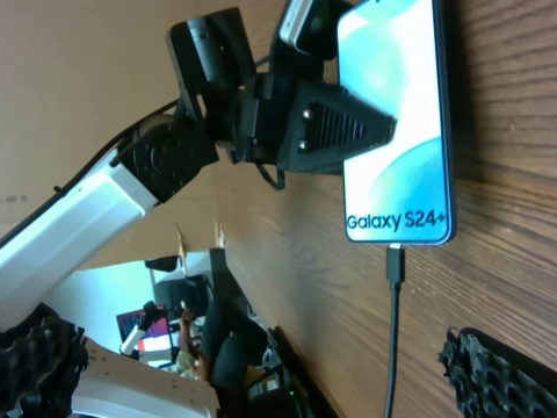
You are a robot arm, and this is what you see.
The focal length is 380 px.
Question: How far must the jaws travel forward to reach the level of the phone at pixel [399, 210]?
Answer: Still 0.129 m.

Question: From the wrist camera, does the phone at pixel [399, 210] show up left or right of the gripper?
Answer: From what I can see, right.

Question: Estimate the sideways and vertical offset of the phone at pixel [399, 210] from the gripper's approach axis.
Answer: It's 0.074 m right and 0.022 m down in the gripper's frame.

